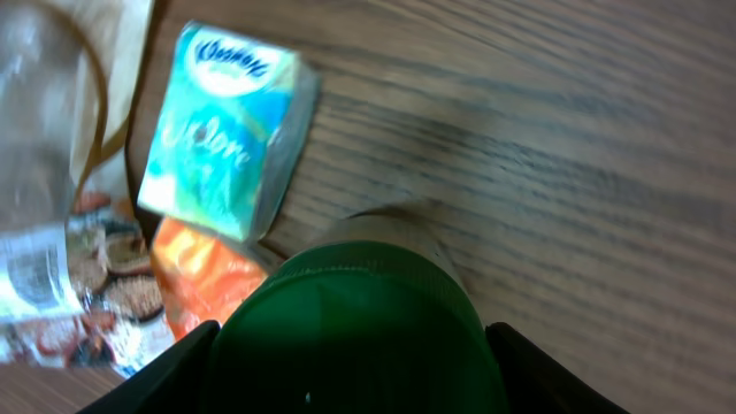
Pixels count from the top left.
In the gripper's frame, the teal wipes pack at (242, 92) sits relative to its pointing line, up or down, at two inches up.
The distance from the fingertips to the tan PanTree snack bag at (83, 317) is five inches.
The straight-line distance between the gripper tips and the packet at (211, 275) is three inches.
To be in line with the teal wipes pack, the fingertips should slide two inches left.
